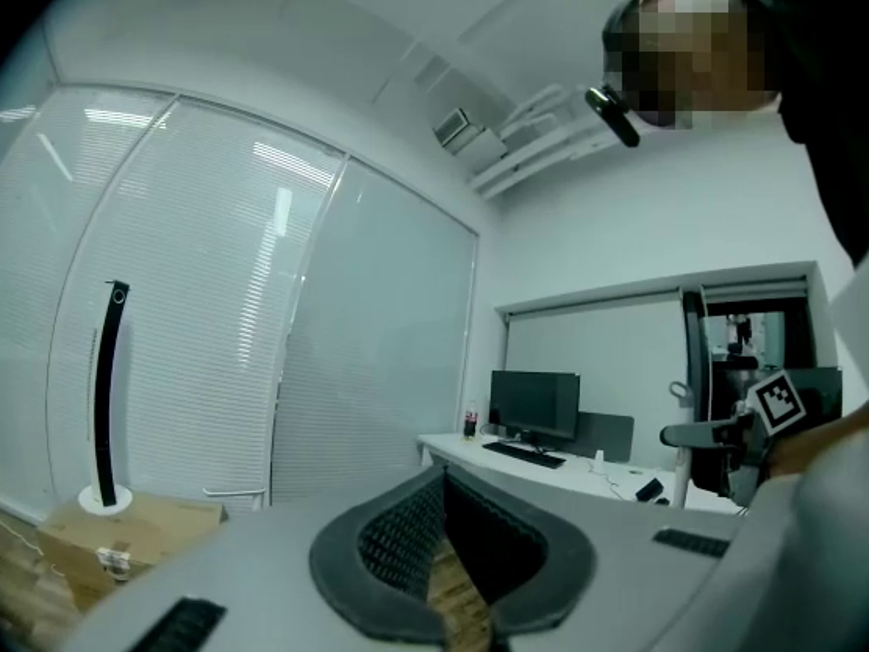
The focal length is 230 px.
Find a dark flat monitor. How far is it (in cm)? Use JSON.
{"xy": [535, 402], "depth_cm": 132.4}
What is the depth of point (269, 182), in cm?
85.6
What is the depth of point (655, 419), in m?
1.041
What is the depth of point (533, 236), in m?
1.730
